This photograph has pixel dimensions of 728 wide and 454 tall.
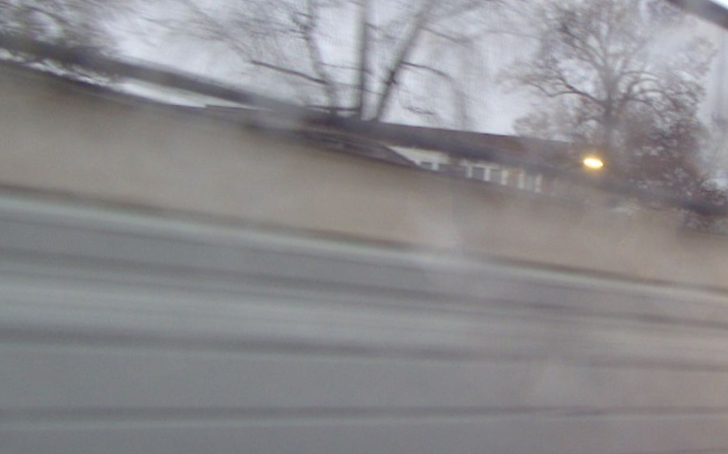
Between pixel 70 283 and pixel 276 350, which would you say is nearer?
pixel 70 283

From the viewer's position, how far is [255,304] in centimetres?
237

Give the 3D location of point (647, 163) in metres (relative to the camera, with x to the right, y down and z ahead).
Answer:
(16.05, -3.45, 48.46)

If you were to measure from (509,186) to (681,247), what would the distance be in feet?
17.2

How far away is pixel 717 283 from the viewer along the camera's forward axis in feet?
67.9

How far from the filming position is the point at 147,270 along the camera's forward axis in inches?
86.8

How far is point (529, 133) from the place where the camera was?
164 feet

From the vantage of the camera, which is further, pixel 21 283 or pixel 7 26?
pixel 7 26

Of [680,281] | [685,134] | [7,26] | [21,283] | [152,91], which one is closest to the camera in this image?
[21,283]

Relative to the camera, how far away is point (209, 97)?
11.7 metres

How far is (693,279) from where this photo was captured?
19208 millimetres

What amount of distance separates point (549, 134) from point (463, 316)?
50.7 metres

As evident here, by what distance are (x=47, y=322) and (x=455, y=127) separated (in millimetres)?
27608

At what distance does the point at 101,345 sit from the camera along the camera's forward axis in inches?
83.6

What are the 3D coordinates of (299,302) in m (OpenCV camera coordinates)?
(-0.17, 0.20, 2.44)

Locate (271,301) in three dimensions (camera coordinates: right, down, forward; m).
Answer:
(-0.24, 0.19, 2.38)

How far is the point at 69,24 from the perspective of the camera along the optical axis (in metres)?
2.21

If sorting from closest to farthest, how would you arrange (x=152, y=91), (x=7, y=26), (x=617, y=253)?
(x=7, y=26) < (x=617, y=253) < (x=152, y=91)

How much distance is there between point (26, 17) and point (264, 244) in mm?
751

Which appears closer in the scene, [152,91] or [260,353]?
[260,353]

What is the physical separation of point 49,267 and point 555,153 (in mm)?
48499

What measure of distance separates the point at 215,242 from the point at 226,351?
0.90 ft

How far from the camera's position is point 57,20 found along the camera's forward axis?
2188mm
